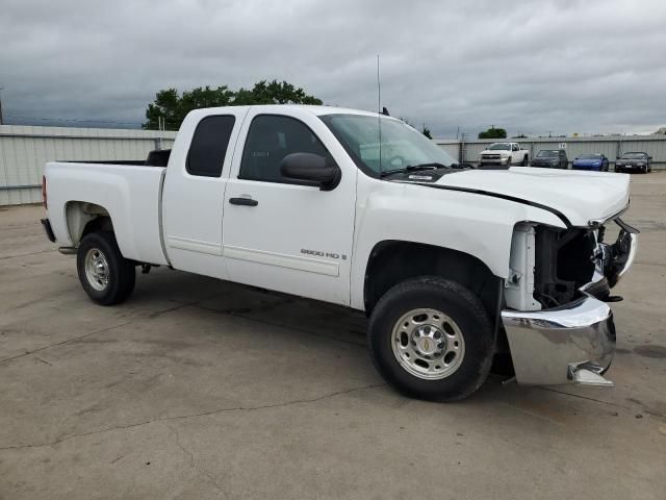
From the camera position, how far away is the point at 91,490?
277cm

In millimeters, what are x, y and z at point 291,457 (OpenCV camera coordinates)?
(-224, 1131, 3047)

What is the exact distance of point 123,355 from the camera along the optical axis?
4.50m

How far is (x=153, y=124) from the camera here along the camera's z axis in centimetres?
5825

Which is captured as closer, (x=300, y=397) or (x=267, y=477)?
(x=267, y=477)

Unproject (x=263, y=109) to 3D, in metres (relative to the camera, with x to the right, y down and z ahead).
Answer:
(-0.56, -1.14, 4.54)

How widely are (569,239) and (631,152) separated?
4101 cm

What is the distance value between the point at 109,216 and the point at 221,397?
279cm

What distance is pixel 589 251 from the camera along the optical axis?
384cm

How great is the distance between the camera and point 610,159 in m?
44.0

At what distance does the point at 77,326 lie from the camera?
5230 mm

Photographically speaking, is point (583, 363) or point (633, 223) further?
point (633, 223)

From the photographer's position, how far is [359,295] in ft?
12.9

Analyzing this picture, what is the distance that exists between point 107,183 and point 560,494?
15.3 ft

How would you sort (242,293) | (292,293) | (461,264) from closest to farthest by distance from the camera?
(461,264) < (292,293) < (242,293)

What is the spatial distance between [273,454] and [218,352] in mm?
1671

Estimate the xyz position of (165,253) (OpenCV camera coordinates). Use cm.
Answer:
(-153, 3, 512)

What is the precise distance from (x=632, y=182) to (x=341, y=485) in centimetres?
2822

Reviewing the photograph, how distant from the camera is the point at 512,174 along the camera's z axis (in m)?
4.05

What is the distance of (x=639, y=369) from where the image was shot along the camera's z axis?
426cm

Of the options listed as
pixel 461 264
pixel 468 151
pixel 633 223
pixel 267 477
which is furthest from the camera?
pixel 468 151

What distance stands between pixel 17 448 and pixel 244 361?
168 cm

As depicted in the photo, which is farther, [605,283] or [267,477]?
[605,283]
